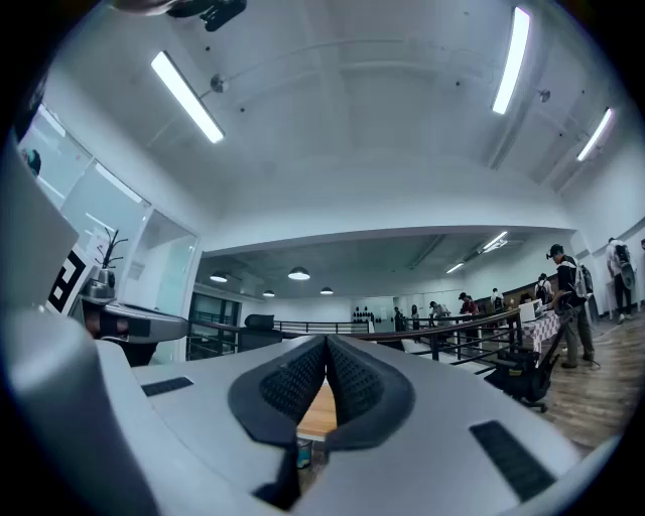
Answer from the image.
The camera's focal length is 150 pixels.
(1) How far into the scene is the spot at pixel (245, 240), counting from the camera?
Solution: About 240.5cm.
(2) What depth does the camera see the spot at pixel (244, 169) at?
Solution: 282.0cm from the camera.
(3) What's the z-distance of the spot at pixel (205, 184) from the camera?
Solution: I'd say 260.3cm.
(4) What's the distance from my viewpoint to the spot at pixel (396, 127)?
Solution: Its depth is about 208.7cm.
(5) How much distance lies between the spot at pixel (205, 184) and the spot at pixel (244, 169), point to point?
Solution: 92.4cm
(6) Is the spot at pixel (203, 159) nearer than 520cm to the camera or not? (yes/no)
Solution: Yes
